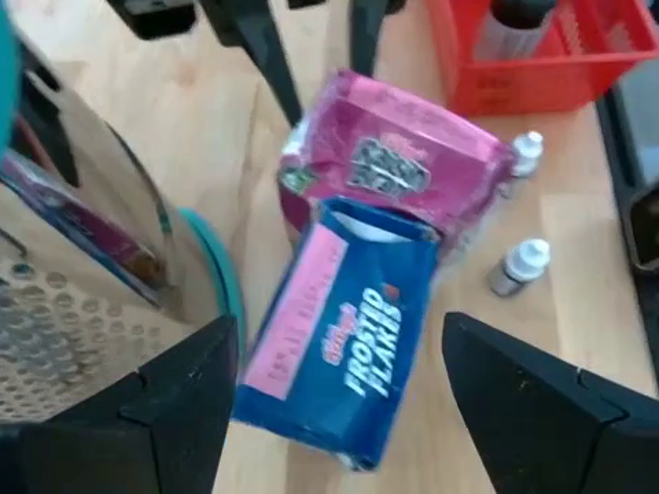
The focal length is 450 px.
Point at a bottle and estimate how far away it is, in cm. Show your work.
Pixel: (519, 268)
Edge pixels: (509, 251), (530, 281)
Size in pixels = sqrt((530 - 509)**2 + (281 - 251)**2) = 37 px
Real size ~ 1.8 cm
Depth = focal length * real size / size in pixels = 450 * 1.8 / 37 = 21.9 cm
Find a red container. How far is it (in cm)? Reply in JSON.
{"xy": [602, 34], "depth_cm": 27.6}
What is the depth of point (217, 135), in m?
0.306
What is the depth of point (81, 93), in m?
0.330
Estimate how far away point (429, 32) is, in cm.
33.2
